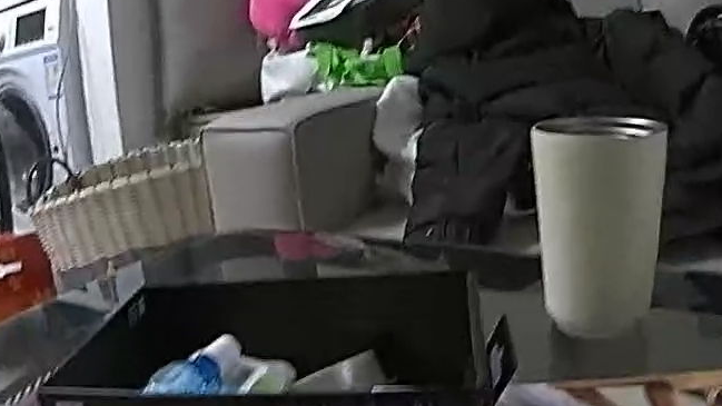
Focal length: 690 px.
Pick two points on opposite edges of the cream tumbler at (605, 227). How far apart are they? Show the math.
True size ≈ 7.5 cm
Edge pixels: (538, 227), (659, 227)
Size in the image = 659 - 538 = 121 px
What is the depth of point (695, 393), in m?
0.344
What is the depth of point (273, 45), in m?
1.450
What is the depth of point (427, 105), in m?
1.141
